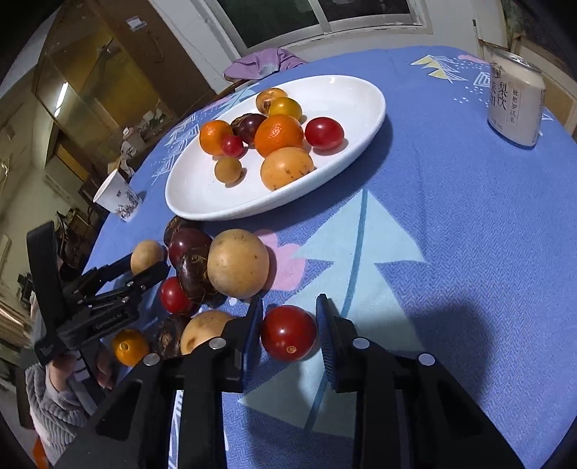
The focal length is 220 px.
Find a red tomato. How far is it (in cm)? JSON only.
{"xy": [288, 333], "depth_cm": 9.9}
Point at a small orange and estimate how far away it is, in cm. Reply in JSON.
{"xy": [130, 346], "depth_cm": 14.0}
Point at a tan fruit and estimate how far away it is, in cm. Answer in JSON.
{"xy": [237, 263], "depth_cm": 12.6}
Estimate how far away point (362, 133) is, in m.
0.17
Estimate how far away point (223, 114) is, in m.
0.28
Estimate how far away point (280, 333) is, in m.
0.10
